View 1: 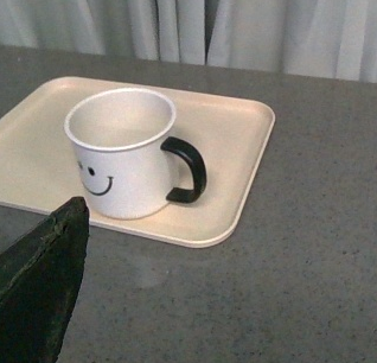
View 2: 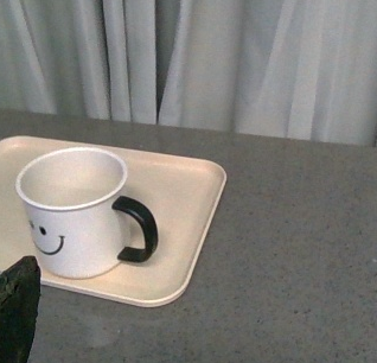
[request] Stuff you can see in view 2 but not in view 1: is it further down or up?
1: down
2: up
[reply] 2
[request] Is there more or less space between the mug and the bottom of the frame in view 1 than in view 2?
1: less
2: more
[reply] 2
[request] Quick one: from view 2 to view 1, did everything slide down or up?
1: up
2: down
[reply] 1
